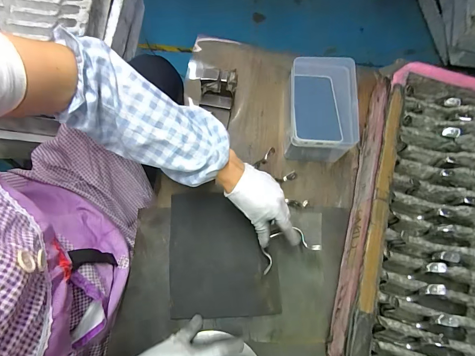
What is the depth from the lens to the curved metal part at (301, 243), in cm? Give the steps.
Opposite edges: (263, 271), (321, 245)
Physical size across the line of sight: about 10.4 cm
Apparent size = sqrt((321 - 263)^2 + (271 - 245)^2) = 64 px
Focal length: about 290 px
Depth = focal length * physical size / apparent size = 290 * 10.4 / 64 = 47.1 cm
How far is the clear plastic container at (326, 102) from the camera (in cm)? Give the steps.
Opposite edges: (322, 57), (322, 161)
Physical size across the line of sight: about 19.5 cm
Apparent size = 161 - 57 = 104 px
Depth = focal length * physical size / apparent size = 290 * 19.5 / 104 = 54.4 cm
